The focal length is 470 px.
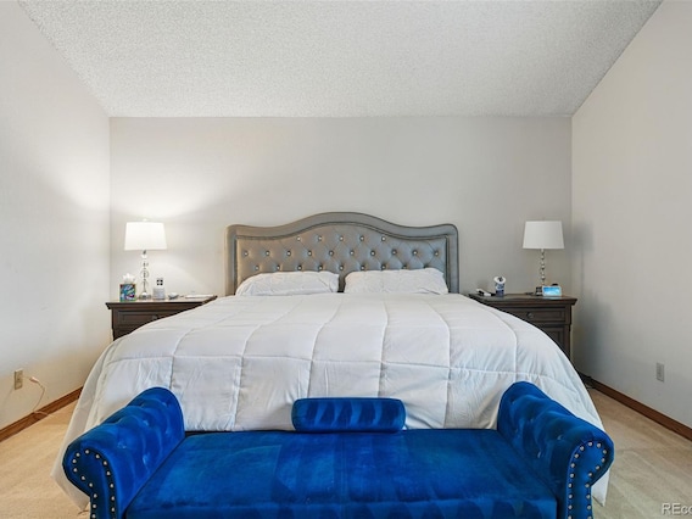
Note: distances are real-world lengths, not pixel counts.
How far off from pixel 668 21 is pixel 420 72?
1.64m

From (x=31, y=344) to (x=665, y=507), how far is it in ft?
12.1

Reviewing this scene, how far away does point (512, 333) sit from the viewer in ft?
6.52

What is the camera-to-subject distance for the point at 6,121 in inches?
117

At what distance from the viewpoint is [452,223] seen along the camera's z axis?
433cm

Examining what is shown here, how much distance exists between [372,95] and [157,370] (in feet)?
9.86

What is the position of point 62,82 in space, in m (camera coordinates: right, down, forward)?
(-2.13, -1.34, 3.60)

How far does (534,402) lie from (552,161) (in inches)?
130

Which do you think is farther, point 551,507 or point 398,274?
point 398,274

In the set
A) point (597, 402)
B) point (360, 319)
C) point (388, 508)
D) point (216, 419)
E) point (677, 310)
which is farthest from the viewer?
point (597, 402)

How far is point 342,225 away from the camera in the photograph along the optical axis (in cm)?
427

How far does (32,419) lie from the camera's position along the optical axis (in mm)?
3151

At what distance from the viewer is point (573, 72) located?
3.76 metres

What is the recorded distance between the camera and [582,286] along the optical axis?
4166 mm

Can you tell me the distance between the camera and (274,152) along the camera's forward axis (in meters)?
4.35

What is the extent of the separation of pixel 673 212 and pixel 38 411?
4.32m

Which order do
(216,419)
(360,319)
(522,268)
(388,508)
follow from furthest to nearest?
(522,268) → (360,319) → (216,419) → (388,508)

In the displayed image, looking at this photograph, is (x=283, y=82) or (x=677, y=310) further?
(x=283, y=82)

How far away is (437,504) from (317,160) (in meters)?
3.44

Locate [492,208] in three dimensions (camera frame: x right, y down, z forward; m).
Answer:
(1.34, -0.46, 4.33)

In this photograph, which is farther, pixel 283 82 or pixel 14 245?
pixel 283 82

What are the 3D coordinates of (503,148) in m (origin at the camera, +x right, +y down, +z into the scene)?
(1.45, -1.02, 4.34)

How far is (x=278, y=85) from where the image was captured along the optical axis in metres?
3.94
